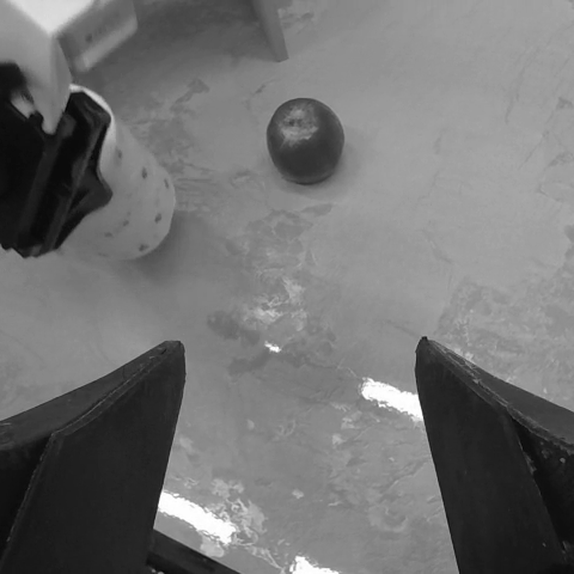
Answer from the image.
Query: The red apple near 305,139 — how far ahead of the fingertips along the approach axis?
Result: around 309 mm
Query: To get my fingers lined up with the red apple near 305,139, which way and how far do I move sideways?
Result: right: 4 mm
